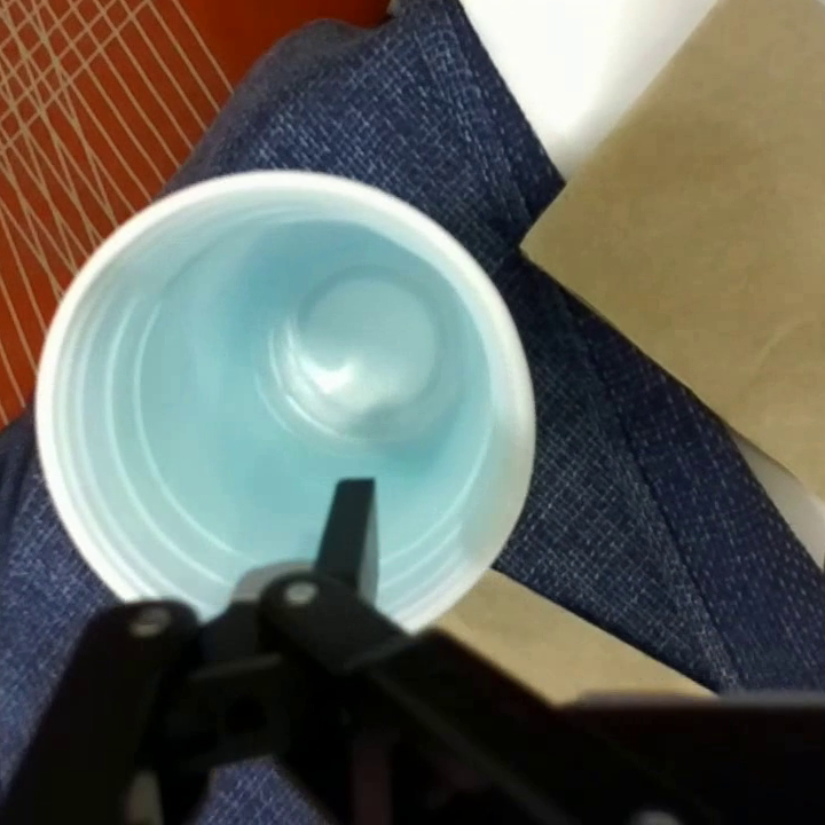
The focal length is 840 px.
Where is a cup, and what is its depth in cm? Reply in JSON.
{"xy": [281, 356], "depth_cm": 26.3}
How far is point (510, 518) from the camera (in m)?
0.168
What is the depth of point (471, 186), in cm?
25.7
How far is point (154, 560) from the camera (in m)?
0.178
